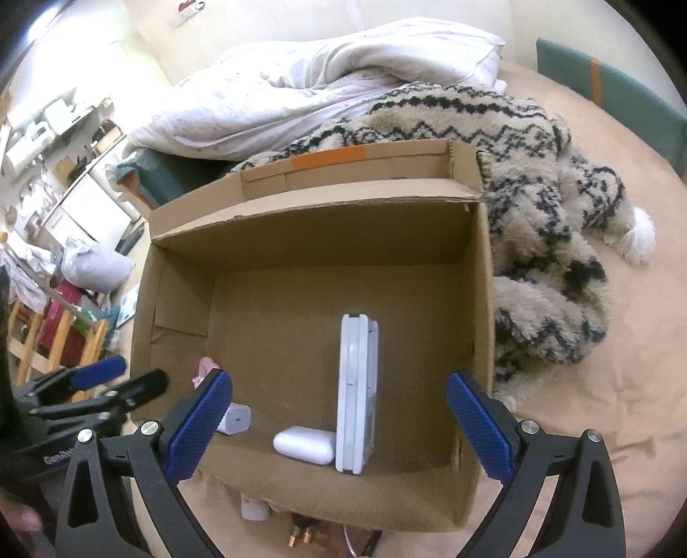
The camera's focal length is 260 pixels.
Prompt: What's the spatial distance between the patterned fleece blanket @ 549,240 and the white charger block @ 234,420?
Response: 32.8 cm

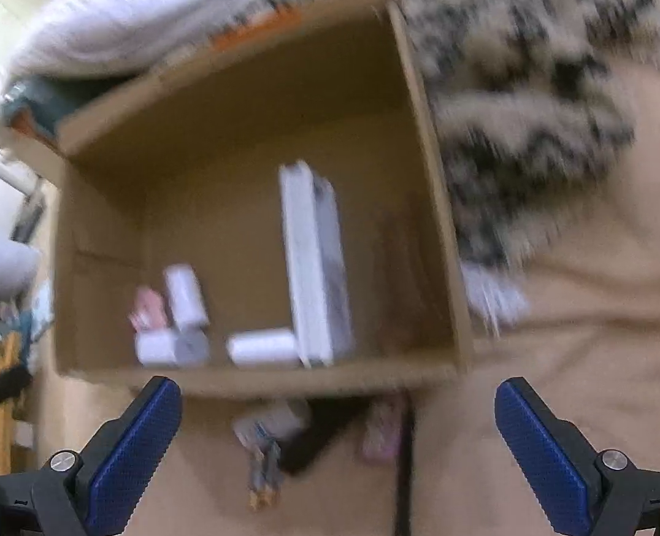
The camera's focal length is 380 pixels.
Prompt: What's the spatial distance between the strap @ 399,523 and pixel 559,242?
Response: 20.2 cm

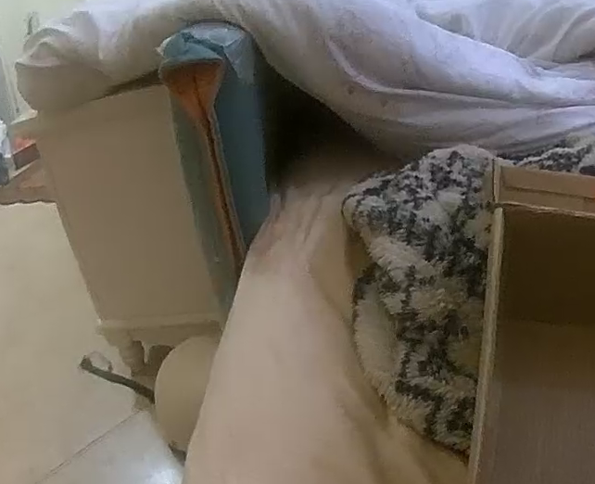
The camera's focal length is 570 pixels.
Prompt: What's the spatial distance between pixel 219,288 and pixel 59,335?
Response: 83.2 cm

